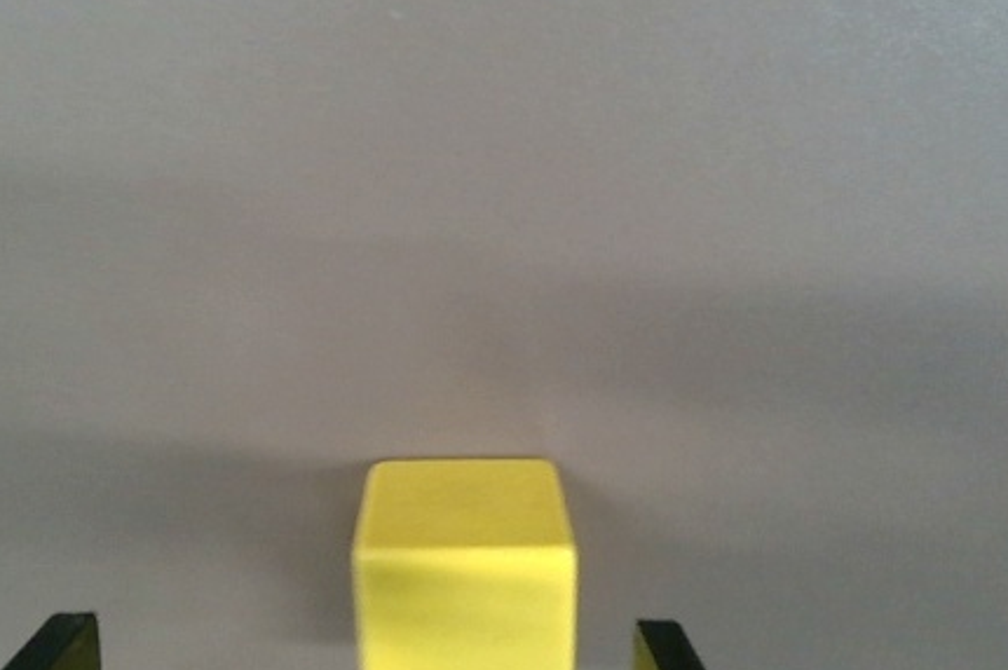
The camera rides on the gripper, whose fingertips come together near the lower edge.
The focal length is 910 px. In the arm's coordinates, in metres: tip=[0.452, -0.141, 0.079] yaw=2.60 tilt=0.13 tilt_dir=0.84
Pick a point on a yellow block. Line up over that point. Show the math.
Yellow block: pixel (462, 556)
Spot straight below the gripper: (400, 452)
Offset right in the picture ≈ 0.017 m
Offset up in the picture ≈ -0.009 m
Picture right, in the arm's axes = (cos(yaw), sin(yaw)) = (cos(2.60), sin(2.60)) = (-0.857, 0.516)
Picture up, in the arm's axes = (-sin(yaw), cos(yaw)) = (-0.516, -0.857)
Move = offset right × picture right + offset up × picture up = 0.017 × (-0.857, 0.516) + (-0.009) × (-0.516, -0.857) = (-0.010, 0.016) m
Target = tip + move = (0.452, -0.141) + (-0.010, 0.016) = (0.442, -0.125) m
Length of the move = √((-0.010)² + 0.016²) = 0.019 m
Already lined up (within 0.02 m)? 0.019 < 0.02, so yes
